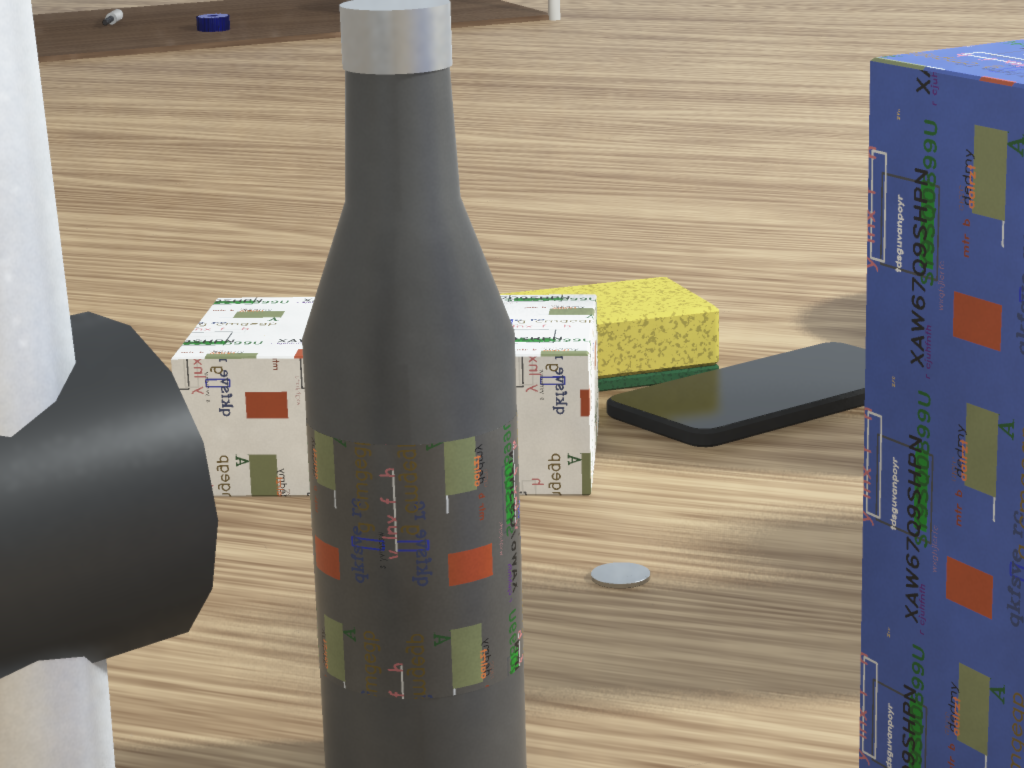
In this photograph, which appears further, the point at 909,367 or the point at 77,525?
the point at 909,367

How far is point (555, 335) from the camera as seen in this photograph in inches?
37.63

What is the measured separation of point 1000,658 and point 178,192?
3.528 ft

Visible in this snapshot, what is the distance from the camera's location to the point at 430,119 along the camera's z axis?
2.068 ft

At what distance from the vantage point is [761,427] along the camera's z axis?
101.4cm

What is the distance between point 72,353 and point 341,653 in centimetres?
19.9

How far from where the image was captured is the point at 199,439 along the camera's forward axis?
1.616ft

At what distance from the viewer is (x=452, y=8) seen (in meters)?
2.421

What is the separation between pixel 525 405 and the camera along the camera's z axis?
0.935 metres

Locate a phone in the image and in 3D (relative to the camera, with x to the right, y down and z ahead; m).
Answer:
(748, 396), at (0.105, 0.006, 1.043)

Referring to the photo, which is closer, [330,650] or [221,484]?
[330,650]

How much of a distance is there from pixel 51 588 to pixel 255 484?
481mm

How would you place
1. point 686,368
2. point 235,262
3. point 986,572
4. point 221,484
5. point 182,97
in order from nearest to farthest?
point 986,572 → point 221,484 → point 686,368 → point 235,262 → point 182,97

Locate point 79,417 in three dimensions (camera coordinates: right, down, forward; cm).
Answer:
(-8.9, 0.7, 48.0)

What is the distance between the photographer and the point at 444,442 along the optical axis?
0.639 meters

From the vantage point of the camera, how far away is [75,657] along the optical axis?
0.491 m

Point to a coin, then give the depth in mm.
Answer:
(620, 575), 852 mm

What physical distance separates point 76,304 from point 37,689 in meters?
0.809

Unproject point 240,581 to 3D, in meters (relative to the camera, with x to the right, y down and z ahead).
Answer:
(-0.100, 0.073, 0.862)
